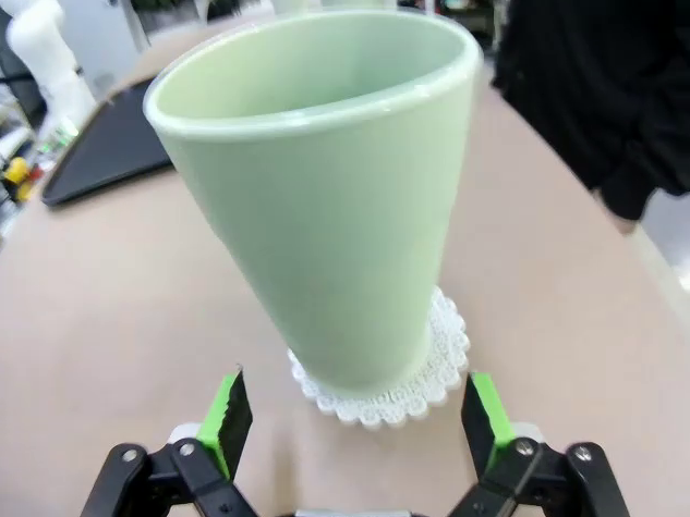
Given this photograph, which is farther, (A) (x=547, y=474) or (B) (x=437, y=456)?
(B) (x=437, y=456)

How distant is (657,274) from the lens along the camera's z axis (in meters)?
1.227

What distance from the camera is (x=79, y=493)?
6.34 inches

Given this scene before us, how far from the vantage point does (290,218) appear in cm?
8.3

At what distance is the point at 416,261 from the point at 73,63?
0.996m

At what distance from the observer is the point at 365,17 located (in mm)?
116

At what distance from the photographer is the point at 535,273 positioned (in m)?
0.224

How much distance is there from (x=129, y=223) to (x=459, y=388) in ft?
0.978

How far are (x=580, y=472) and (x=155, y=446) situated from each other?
19.9 centimetres

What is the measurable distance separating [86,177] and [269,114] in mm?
382

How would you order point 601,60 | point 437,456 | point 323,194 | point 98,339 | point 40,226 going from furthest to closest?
point 601,60 → point 40,226 → point 98,339 → point 437,456 → point 323,194

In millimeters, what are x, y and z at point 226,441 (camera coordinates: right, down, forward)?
(-34, 52, 101)

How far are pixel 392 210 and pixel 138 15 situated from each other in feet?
14.872

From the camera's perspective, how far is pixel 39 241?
0.327 m

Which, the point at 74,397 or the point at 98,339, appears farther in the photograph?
the point at 98,339

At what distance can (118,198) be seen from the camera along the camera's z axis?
1.135 feet

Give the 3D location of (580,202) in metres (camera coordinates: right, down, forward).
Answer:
(0.178, -0.043, 0.260)

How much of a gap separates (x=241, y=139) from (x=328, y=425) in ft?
0.508

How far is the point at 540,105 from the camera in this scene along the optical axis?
49.1cm

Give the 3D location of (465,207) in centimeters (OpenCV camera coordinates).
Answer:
(8.6, -3.7, 27.1)

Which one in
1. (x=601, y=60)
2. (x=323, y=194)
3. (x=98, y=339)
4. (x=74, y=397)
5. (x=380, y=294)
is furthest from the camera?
(x=601, y=60)

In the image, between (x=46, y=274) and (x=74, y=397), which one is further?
(x=46, y=274)

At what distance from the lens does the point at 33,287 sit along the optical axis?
0.920 feet
